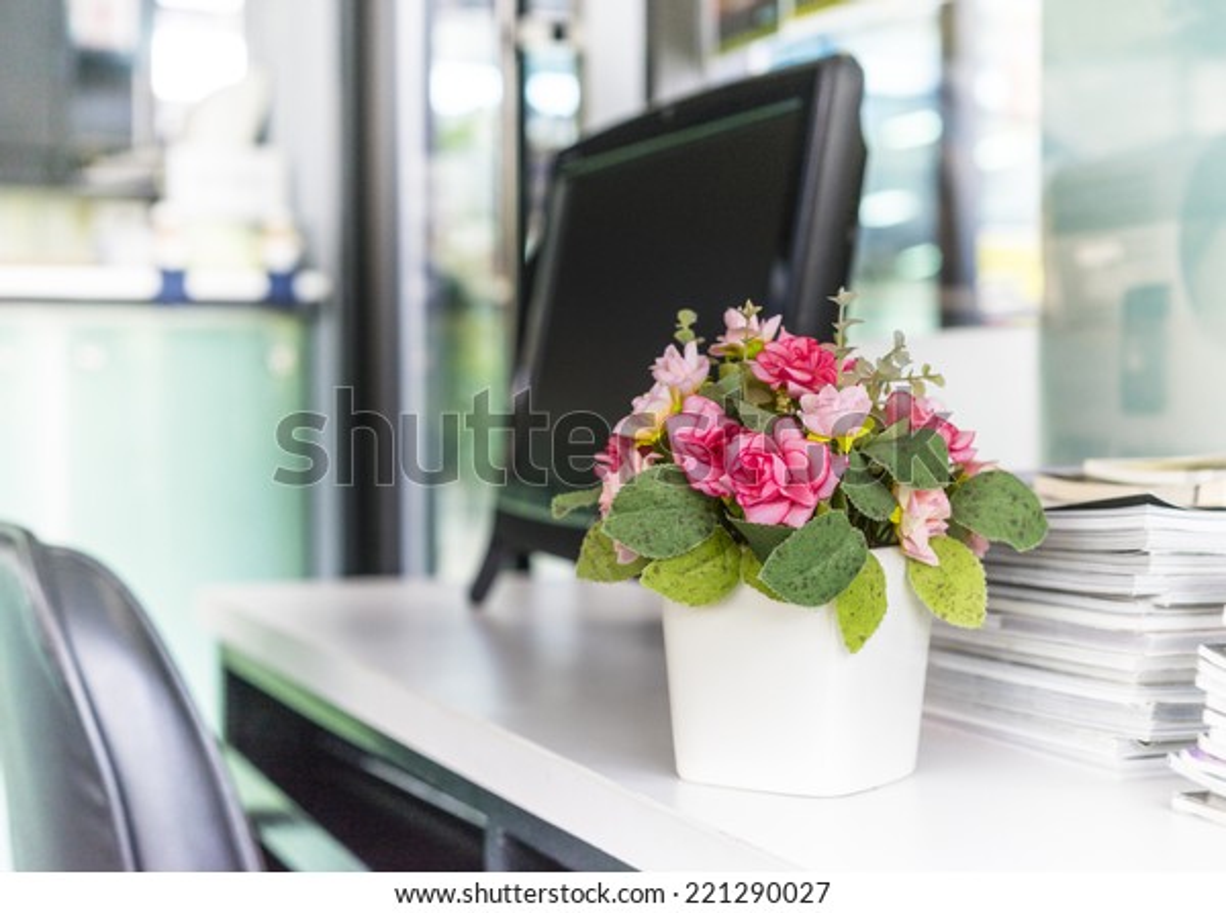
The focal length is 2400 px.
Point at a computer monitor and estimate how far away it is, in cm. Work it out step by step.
Pixel: (673, 256)
Endpoints: (473, 595), (840, 56)
Span in pixels = √((840 − 473)² + (595 − 56)²) = 652 px
True span ≈ 40.7 cm
Distance from the camera = focal length × true span ÷ span in pixels = 2400 × 40.7 ÷ 652 = 149.8 cm
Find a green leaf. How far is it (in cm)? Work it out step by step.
Pixel: (661, 513)
Endpoints: (605, 517), (716, 513)
Span in pixels = √((716 − 605)² + (517 − 513)²) = 111 px
True span ≈ 5.0 cm
Distance from the camera = focal length × true span ÷ span in pixels = 2400 × 5.0 ÷ 111 = 108.1 cm
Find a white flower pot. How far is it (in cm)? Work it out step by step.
Pixel: (795, 693)
Endpoints: (669, 697), (922, 685)
Span in pixels = √((922 − 669)² + (697 − 685)²) = 253 px
True span ≈ 11.5 cm
Distance from the camera = focal length × true span ÷ span in pixels = 2400 × 11.5 ÷ 253 = 109.1 cm
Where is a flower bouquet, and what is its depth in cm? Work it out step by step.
Pixel: (795, 534)
Endpoints: (750, 305), (824, 795)
Span in pixels = √((824 − 750)² + (795 − 305)²) = 496 px
True span ≈ 22.4 cm
Distance from the camera = focal length × true span ÷ span in pixels = 2400 × 22.4 ÷ 496 = 108.4 cm
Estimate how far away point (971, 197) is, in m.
2.028
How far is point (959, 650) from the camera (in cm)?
123.1
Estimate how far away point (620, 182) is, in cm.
158.6
